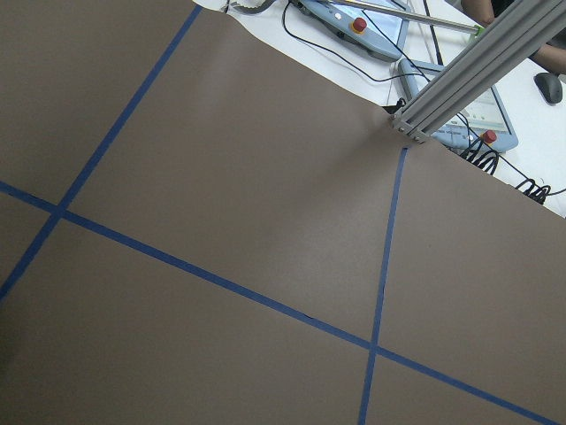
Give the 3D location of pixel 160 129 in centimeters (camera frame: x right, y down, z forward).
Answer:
(-15.6, -10.8, 52.1)

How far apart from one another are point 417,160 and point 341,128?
149 mm

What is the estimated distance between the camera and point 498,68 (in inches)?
22.22

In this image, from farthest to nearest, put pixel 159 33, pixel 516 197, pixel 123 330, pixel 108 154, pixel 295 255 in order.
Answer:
pixel 516 197 > pixel 159 33 > pixel 295 255 > pixel 108 154 > pixel 123 330

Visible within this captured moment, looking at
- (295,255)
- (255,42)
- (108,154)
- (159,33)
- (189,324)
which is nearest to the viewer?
(189,324)

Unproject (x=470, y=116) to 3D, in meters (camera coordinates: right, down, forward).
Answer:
(0.434, -0.228, 0.951)

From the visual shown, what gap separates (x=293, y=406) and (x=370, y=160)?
0.38 metres

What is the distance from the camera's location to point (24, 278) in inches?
15.55

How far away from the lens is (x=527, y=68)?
123.0 cm

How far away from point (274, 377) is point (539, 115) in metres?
1.10

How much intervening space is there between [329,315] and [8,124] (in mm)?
427

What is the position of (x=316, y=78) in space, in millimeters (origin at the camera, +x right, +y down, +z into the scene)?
(54, -224, 677)

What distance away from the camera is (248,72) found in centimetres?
62.2

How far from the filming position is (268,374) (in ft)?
1.49

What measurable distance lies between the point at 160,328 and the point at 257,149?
26.9 centimetres

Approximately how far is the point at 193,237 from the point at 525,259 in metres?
0.57

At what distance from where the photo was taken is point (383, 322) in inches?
21.24

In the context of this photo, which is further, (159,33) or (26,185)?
(159,33)

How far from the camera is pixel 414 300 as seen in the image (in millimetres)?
574

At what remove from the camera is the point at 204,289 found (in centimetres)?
46.2

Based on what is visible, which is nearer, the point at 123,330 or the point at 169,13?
the point at 123,330

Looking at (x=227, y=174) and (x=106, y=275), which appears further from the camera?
(x=227, y=174)

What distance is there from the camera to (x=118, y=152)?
0.49 meters
